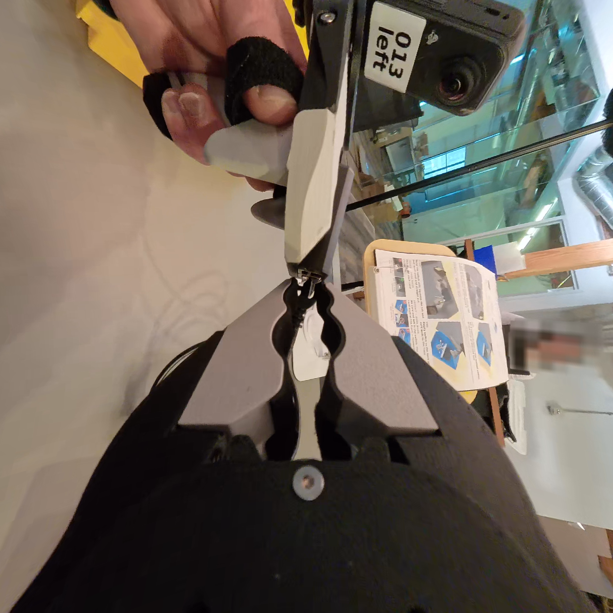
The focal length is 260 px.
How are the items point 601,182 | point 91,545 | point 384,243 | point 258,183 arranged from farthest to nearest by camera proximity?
1. point 601,182
2. point 384,243
3. point 258,183
4. point 91,545

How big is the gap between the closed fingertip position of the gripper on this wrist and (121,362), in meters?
0.221

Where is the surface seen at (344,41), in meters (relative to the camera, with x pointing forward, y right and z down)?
(0.097, 0.014, -0.099)

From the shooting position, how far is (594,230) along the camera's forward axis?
3.092 meters

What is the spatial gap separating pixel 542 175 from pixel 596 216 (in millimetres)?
1262

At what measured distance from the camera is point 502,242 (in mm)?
4248

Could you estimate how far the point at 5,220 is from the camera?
19.7cm

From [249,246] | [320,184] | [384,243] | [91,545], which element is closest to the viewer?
[91,545]

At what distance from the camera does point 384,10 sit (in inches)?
5.31

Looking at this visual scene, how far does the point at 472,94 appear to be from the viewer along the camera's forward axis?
0.148 metres

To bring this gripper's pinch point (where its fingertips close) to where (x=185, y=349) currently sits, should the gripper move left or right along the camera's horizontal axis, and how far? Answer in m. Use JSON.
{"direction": "left", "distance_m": 0.149}

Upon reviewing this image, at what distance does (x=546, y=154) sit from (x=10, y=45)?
557.4 cm

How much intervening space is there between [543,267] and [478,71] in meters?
2.925

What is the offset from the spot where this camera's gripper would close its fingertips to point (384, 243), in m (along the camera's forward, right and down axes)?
(0.381, 0.162, -0.115)

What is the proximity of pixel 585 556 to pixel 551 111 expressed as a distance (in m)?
7.833

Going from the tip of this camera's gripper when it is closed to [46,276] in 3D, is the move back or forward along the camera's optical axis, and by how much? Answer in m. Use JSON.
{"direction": "forward", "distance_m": 0.061}

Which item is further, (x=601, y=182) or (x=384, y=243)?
(x=601, y=182)

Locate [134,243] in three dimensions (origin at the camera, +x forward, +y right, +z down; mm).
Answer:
(279, -187, -68)

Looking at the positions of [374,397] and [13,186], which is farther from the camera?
[13,186]

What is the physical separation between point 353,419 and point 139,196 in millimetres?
337

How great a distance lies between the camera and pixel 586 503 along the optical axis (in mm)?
3250

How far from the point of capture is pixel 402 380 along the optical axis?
76 millimetres

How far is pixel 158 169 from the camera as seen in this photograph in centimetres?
31.5

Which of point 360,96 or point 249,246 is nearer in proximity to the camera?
point 249,246

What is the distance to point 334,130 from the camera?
97 millimetres

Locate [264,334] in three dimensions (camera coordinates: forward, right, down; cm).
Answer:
(9.2, -1.5, 1.0)
